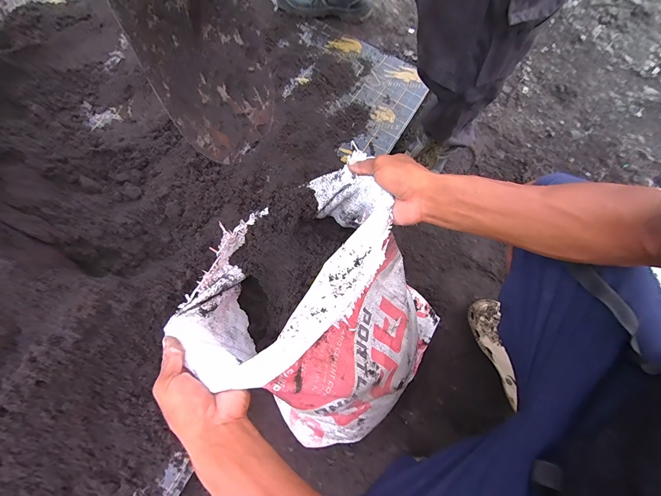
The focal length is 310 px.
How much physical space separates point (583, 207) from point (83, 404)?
0.775 meters

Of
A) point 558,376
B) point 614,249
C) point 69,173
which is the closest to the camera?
point 614,249

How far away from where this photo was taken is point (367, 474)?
0.644 meters

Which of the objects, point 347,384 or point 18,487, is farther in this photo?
point 18,487

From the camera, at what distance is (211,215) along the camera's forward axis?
27.64 inches

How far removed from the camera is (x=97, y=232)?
62.7cm

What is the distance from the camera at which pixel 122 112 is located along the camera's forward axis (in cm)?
80.4

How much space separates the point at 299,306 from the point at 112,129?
29.84 inches

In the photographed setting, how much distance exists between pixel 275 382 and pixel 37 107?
3.087 ft

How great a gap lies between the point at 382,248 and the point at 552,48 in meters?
1.032

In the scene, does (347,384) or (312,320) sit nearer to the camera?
(312,320)

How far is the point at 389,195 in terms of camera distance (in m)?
0.390

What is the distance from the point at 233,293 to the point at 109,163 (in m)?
0.486

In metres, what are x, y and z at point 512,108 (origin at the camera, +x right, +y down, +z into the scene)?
(0.516, -0.396, 0.874)

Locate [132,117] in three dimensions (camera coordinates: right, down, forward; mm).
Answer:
(-509, -336, 793)

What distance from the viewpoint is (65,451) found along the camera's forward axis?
1.714 feet

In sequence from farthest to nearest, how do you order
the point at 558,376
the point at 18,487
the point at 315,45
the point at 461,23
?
1. the point at 315,45
2. the point at 18,487
3. the point at 558,376
4. the point at 461,23

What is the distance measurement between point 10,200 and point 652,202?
997mm

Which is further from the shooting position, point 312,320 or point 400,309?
point 400,309

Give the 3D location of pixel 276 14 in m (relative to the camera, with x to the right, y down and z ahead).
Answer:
(-0.161, -0.694, 0.918)

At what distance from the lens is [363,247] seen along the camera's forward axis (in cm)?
40.0

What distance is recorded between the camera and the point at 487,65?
0.424 m

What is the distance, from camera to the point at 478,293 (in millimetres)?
737
